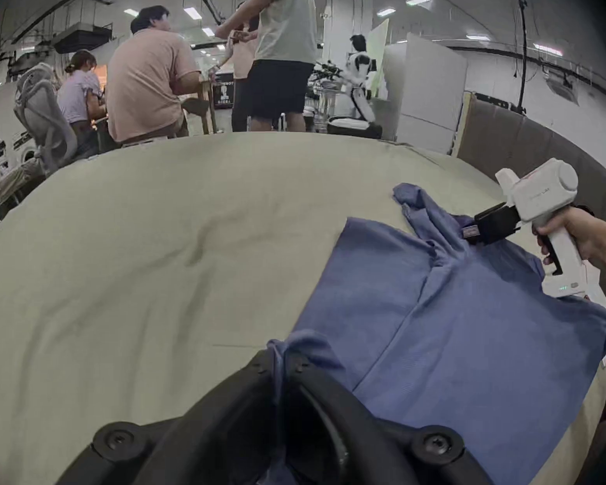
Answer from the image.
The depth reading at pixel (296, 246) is 9.2 in.
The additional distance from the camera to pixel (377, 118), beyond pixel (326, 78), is 18.4 in.
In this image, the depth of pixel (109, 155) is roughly 22.8 in.
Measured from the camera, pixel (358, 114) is 107.1 in away.
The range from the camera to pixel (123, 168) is 17.0 in.
